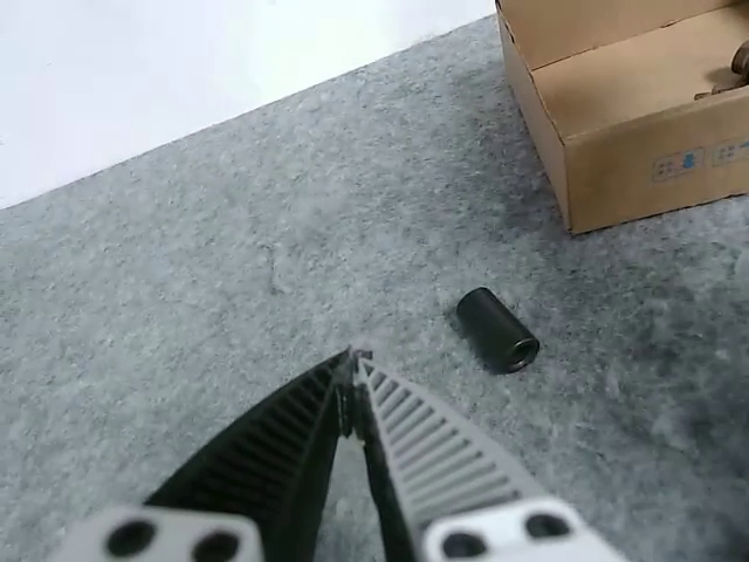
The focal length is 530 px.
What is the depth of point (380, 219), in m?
0.291
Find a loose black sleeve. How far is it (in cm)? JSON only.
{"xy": [496, 330], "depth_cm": 20.4}
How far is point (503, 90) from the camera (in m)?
0.329
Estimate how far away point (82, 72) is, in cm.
40.3
